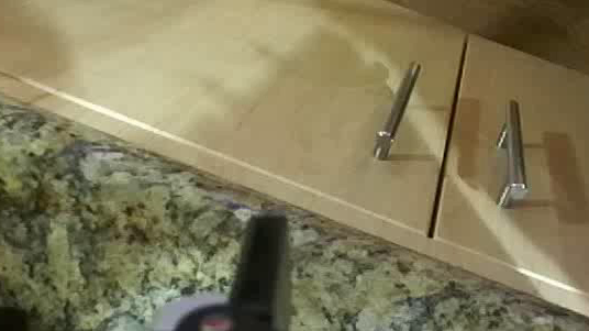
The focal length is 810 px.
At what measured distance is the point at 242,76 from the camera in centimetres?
62.0

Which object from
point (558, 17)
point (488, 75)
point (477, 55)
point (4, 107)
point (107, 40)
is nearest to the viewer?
point (4, 107)

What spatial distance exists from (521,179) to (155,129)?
24.8 centimetres

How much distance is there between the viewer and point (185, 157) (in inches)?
18.28

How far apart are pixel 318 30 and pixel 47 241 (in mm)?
481

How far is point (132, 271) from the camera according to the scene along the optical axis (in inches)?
15.14

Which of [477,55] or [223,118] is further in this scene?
[477,55]

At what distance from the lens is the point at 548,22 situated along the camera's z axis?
43.46 inches

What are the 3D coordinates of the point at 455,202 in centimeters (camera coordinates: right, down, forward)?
(10.7, 2.5, 52.5)

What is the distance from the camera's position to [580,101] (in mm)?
890

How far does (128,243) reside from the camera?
380mm

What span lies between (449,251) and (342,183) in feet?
0.265

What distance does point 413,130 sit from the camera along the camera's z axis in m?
0.629

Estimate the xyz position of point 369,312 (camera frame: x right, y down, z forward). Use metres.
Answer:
(0.034, 0.067, 0.363)

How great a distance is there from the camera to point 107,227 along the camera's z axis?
1.245 feet

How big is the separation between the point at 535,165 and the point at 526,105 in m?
0.179

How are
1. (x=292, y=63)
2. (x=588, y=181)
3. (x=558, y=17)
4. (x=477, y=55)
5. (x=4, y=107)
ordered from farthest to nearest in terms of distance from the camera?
(x=558, y=17) > (x=477, y=55) > (x=292, y=63) > (x=588, y=181) > (x=4, y=107)

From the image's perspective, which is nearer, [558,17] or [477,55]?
[477,55]

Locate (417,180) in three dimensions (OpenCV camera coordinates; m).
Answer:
(0.083, 0.010, 0.538)

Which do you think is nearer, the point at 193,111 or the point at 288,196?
the point at 288,196

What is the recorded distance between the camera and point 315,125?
22.46 inches

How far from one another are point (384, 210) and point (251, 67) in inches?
8.46

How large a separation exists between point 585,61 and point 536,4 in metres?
0.105
